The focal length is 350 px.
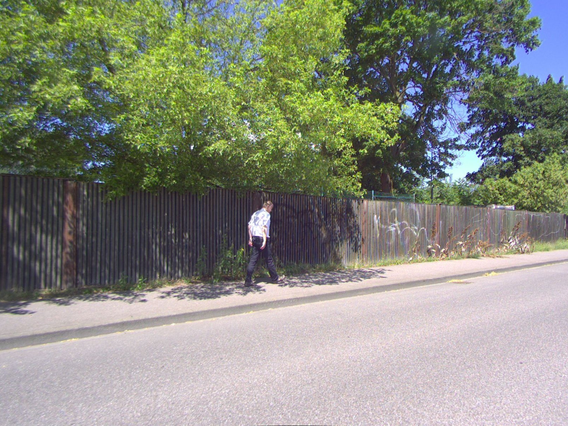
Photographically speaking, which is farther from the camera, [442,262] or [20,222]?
[442,262]

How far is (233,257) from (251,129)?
9.50ft

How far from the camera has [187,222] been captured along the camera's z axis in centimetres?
805

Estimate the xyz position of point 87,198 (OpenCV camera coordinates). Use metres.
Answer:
(-3.82, -0.28, 6.96)

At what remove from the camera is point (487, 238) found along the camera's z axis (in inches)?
615

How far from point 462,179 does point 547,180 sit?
10487mm

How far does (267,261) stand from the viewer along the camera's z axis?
754 cm

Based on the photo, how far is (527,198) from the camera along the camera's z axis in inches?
1046

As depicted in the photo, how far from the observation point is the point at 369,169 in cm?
2346

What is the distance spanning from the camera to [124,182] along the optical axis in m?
7.25

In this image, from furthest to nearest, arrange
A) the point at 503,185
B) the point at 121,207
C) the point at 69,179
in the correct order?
the point at 503,185 → the point at 121,207 → the point at 69,179

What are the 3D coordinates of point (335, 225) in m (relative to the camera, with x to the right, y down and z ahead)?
(1.57, 0.38, 10.56)

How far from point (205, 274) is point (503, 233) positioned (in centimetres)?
1526

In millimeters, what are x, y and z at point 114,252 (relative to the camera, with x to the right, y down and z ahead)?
(-3431, 777, 7211)

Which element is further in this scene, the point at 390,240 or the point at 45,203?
the point at 390,240

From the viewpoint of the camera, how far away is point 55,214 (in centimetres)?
670

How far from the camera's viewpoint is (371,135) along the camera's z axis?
23.2 ft

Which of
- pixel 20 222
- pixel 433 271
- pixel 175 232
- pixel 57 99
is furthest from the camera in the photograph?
pixel 433 271

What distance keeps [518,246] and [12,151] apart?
19.4 meters

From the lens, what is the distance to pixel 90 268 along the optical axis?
6988mm

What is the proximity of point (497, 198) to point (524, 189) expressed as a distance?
10.1 ft

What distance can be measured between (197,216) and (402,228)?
748 centimetres

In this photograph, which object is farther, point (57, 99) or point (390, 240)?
point (390, 240)
